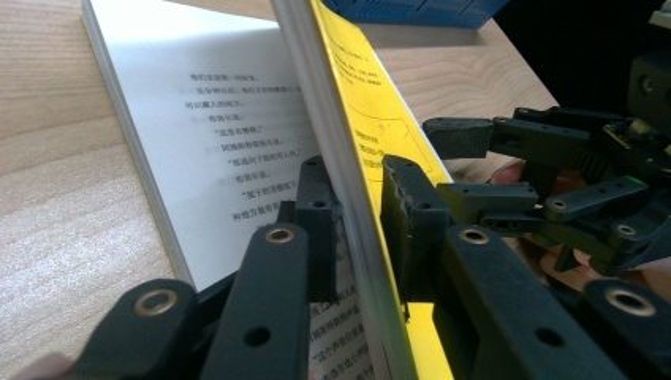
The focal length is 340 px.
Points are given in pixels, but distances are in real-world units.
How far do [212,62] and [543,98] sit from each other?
1.363 ft

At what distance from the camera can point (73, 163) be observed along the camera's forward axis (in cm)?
10.5

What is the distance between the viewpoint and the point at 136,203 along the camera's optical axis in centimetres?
11.0

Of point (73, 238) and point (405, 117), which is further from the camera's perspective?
point (405, 117)

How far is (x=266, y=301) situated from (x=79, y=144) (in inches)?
3.67

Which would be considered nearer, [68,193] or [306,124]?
[68,193]

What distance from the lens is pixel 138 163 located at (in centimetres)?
11.6

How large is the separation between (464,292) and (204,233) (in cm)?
8.7

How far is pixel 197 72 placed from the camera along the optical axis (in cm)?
14.7

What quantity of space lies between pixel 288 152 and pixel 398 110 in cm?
7.2

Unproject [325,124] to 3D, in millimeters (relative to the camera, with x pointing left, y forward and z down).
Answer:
(3, 93, -18)

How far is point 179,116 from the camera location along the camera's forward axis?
0.435ft

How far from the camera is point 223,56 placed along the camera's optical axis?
160mm

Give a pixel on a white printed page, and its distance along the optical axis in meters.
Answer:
[222, 135], 0.139 meters

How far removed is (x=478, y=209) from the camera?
0.147 meters

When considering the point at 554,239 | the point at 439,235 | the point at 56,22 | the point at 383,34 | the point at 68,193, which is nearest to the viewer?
the point at 439,235

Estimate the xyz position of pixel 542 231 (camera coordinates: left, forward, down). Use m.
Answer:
(-0.089, 0.148, 0.018)

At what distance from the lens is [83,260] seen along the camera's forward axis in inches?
3.75
